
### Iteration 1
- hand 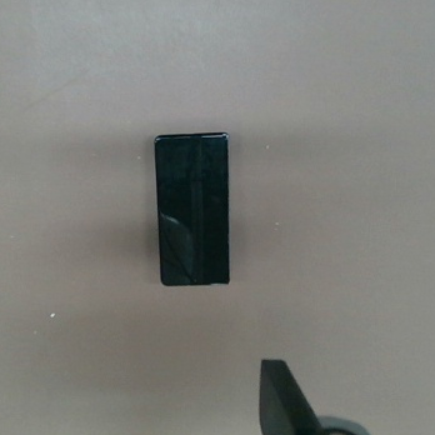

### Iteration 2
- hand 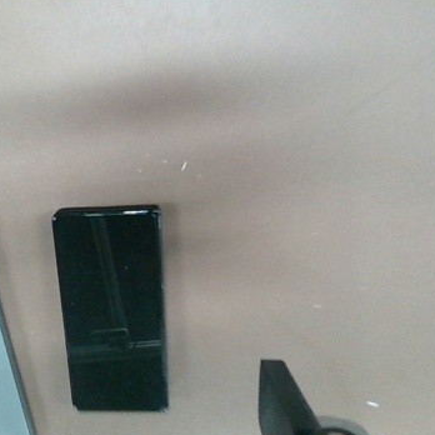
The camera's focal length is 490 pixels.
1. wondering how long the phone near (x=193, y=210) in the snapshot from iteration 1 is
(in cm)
Roughly 15.7 cm
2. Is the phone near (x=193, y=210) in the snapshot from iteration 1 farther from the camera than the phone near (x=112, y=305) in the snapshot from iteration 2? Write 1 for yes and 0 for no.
1
